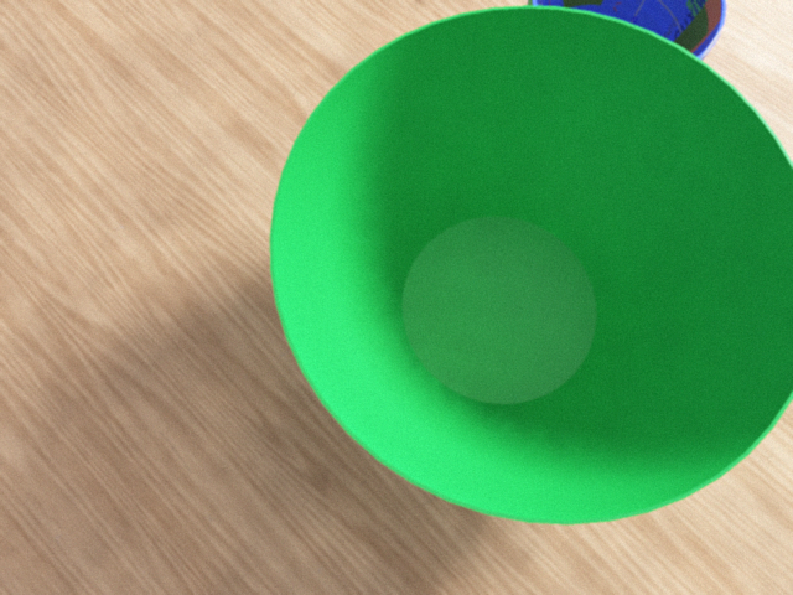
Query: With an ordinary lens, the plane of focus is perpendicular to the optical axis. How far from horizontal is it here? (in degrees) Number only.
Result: 16
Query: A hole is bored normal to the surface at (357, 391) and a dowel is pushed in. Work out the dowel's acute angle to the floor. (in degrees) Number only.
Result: 24
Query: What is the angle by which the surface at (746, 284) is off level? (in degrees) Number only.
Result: 70
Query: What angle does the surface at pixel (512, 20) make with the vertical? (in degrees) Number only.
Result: 6
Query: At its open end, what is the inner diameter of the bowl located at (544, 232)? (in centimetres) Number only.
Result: 22
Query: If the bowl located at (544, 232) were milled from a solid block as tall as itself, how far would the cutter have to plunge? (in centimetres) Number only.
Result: 11
